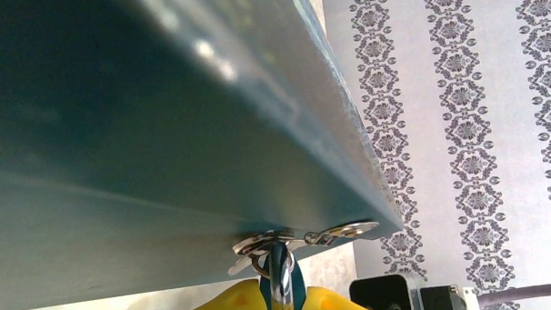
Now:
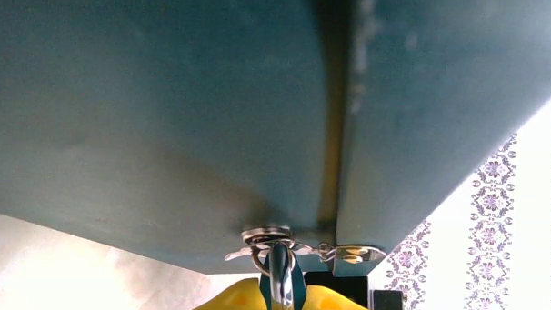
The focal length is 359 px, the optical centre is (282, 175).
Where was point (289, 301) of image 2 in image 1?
moved
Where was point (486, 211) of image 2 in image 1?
out of view
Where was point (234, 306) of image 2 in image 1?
on the gripper
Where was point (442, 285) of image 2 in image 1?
[531, 256]
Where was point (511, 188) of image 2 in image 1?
out of view
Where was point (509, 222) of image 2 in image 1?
out of view
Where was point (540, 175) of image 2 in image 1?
out of view
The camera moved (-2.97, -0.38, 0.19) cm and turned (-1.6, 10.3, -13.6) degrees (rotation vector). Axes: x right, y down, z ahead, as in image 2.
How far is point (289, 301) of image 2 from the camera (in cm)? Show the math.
In image 1: it moved, so can't triangulate
Estimated depth ~ 7.5 cm
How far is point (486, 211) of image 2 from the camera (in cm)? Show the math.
In image 1: out of view, so can't triangulate
Estimated depth ~ 62.7 cm
